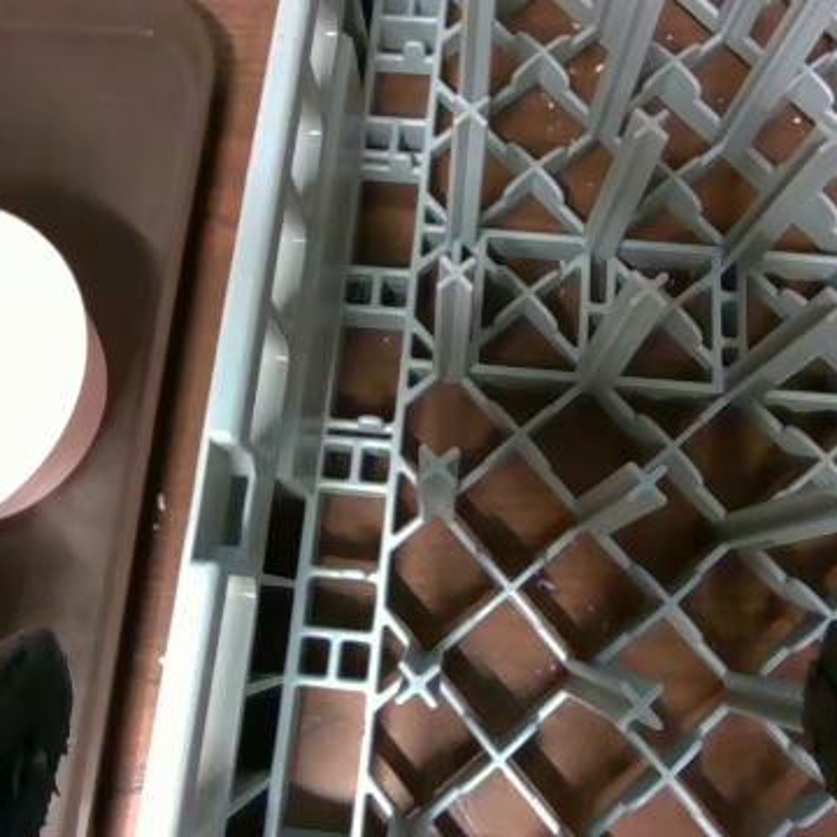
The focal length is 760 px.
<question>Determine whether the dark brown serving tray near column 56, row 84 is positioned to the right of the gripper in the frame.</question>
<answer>No.</answer>
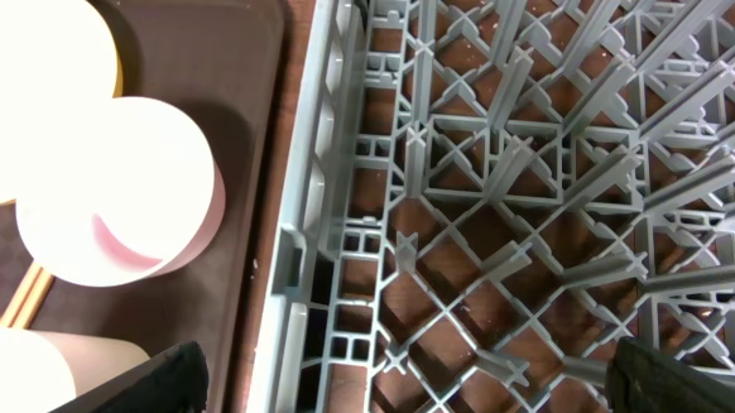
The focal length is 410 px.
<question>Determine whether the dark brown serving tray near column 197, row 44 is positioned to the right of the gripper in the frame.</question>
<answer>No.</answer>
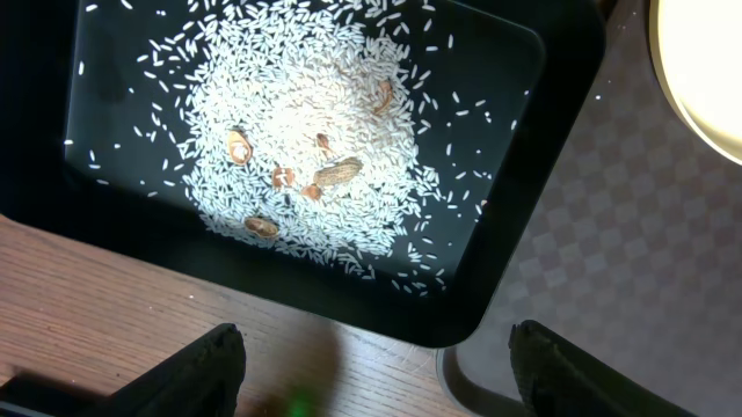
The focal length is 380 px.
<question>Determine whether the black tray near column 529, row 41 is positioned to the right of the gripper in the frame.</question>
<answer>Yes.</answer>
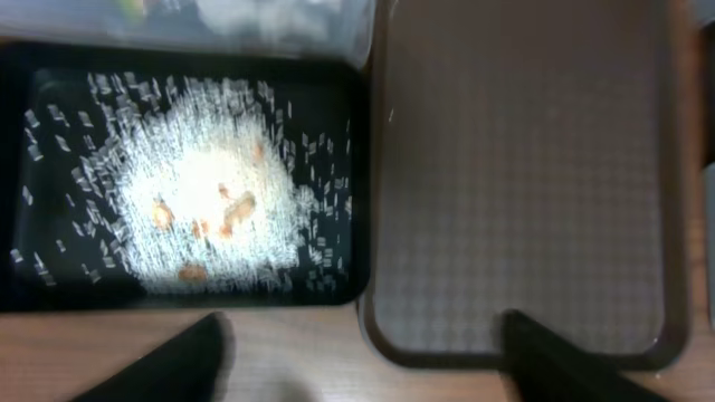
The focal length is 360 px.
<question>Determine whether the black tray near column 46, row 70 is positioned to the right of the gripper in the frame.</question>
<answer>No.</answer>
